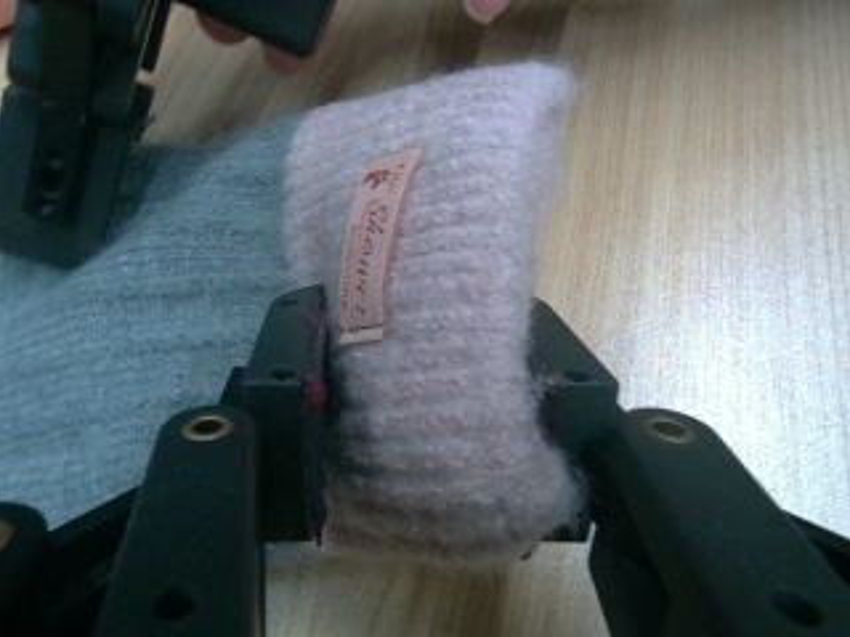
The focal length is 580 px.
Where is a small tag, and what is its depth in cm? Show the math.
Position in the image: (381, 195)
Edge pixels: (353, 343), (391, 156)
Size in the image = √((391 - 353)² + (343 - 156)²) = 191 px
True size ≈ 3.2 cm
Depth = focal length × true size / size in the image = 580 × 3.2 / 191 = 9.7 cm
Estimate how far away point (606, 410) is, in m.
0.07
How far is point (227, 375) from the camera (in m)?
0.11
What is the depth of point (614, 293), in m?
0.12
